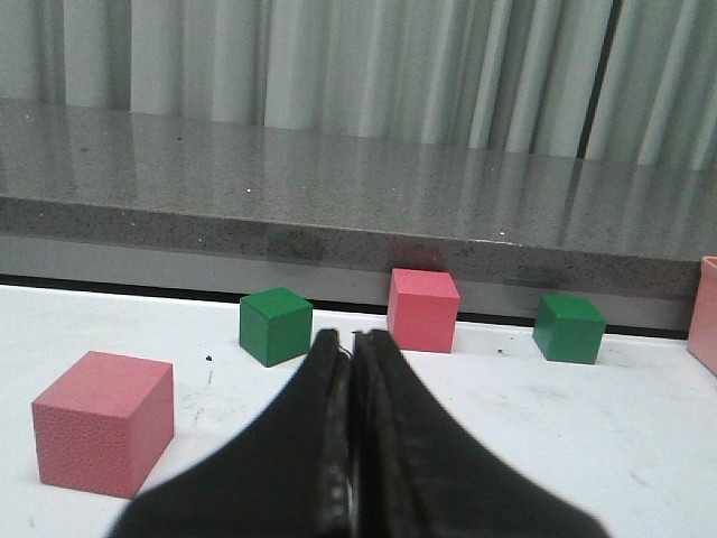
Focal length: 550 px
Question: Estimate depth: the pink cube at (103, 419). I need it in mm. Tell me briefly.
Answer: From the viewpoint of this photo, the pink cube at (103, 419) is 314 mm away.

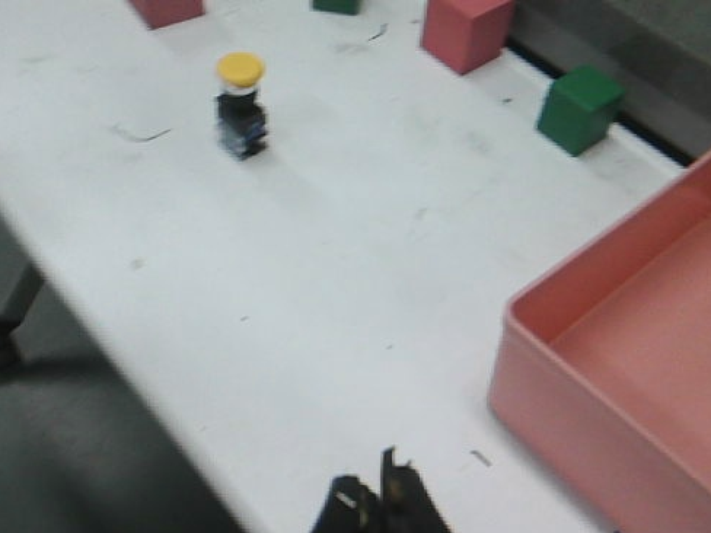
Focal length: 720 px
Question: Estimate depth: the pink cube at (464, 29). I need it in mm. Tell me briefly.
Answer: From the viewpoint of this photo, the pink cube at (464, 29) is 652 mm away.

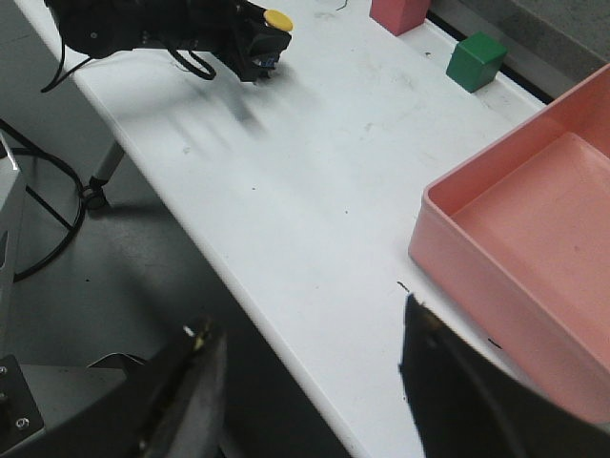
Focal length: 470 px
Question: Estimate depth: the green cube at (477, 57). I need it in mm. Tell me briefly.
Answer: From the viewpoint of this photo, the green cube at (477, 57) is 588 mm away.

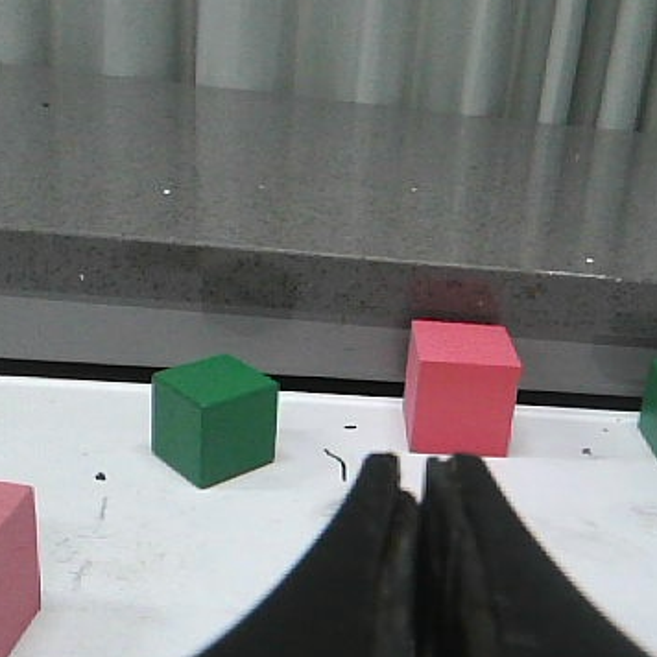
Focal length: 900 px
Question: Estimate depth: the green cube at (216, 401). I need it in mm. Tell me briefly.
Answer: From the viewpoint of this photo, the green cube at (216, 401) is 457 mm away.

